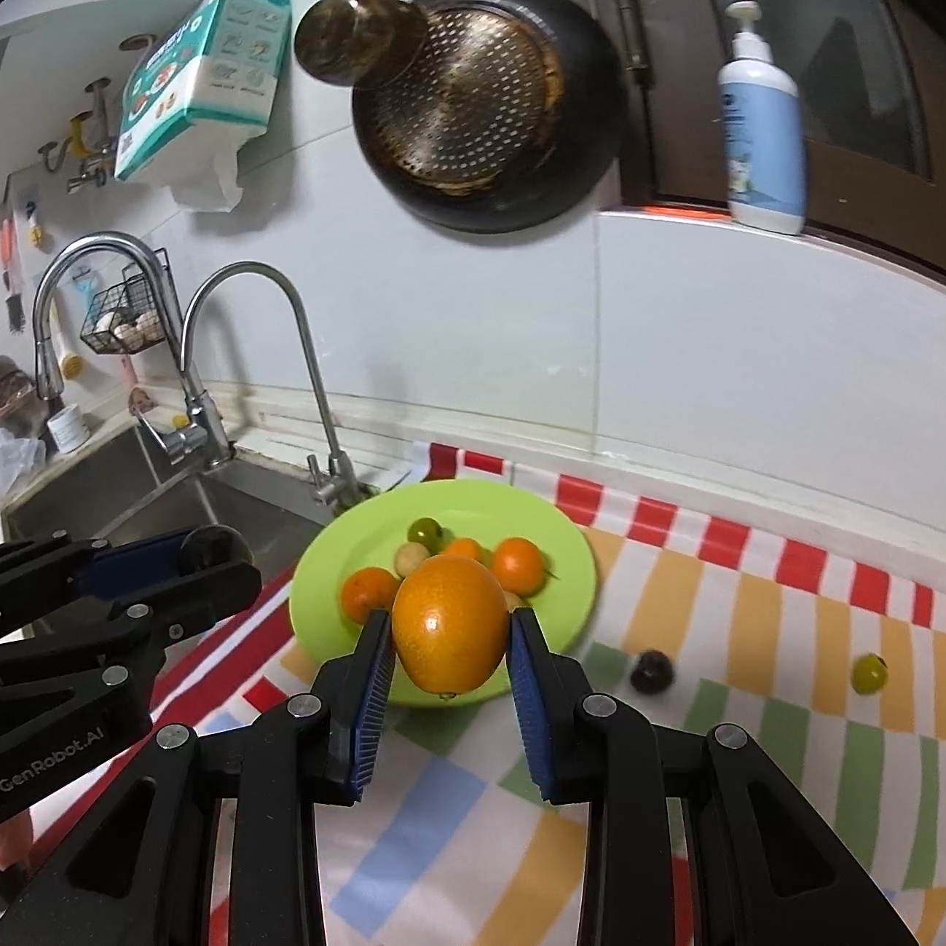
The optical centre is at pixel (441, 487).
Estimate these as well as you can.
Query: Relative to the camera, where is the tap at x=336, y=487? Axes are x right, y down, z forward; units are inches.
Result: (-4.3, -0.5, 16.6)
